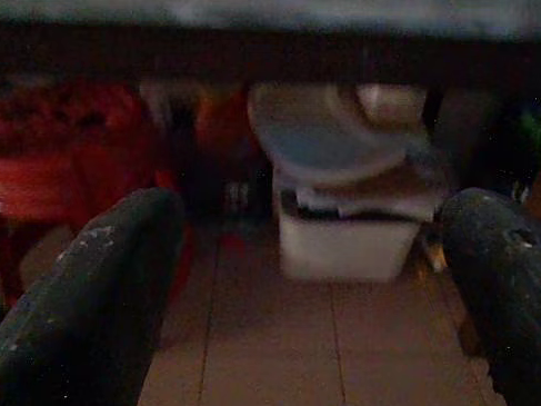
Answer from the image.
Question: What's the distance to point (264,99) from the camera position (cm)?
Answer: The depth at point (264,99) is 100.1 centimeters.

Question: What's the distance to point (349,35) from the camera position (cm)?
Answer: The depth at point (349,35) is 45.2 centimeters.

Question: What's the distance to point (367,195) from the camera position (cm)?
Answer: The depth at point (367,195) is 90.7 centimeters.

Question: What's the distance to point (536,280) from the camera position (cm)?
Answer: The depth at point (536,280) is 6.5 centimeters.

Question: What's the distance to point (250,51) from the camera position (cm)?
Answer: The depth at point (250,51) is 46.7 centimeters.

